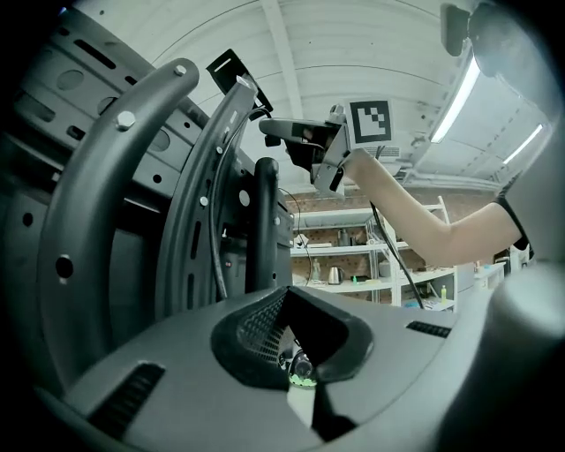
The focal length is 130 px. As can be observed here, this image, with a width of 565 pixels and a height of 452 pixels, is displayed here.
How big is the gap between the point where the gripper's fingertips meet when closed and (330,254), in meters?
2.020

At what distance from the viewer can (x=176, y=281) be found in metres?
0.107

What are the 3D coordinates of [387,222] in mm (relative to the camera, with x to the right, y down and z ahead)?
(1159, 12, 1331)

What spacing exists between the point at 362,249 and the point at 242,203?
4.772ft

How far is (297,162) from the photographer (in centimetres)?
22.8

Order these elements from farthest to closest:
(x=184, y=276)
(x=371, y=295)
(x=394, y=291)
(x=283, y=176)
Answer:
1. (x=283, y=176)
2. (x=371, y=295)
3. (x=394, y=291)
4. (x=184, y=276)

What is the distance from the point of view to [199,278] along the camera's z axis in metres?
0.132

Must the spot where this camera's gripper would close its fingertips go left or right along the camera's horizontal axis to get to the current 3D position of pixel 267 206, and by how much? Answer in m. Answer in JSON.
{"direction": "left", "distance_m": 0.040}

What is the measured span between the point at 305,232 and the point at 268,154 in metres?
1.393

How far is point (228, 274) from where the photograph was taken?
9.05 inches

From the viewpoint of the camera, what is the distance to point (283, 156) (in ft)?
6.701

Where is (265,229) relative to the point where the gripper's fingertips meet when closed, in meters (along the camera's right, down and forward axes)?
(-0.042, -0.040, 0.104)

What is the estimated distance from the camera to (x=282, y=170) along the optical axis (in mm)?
2363

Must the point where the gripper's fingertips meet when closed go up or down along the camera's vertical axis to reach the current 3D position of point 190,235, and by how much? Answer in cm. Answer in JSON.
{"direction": "up", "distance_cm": 3.8}

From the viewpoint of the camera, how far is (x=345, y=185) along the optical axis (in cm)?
213.7

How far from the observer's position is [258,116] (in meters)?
0.433

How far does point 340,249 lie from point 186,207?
1.459 metres

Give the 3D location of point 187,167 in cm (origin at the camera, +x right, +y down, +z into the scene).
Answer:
(-12.1, -6.7, 13.6)

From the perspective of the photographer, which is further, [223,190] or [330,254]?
[330,254]

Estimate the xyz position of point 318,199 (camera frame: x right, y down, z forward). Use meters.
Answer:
(0.567, -0.392, 2.330)

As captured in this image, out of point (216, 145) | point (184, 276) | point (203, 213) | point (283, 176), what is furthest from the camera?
point (283, 176)

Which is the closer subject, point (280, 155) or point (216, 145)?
point (216, 145)

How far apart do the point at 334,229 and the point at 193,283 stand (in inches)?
85.08

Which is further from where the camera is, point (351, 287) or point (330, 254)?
point (330, 254)

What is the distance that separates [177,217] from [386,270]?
7.118ft

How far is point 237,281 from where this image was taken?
0.251m

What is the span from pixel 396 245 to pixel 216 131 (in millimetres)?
1772
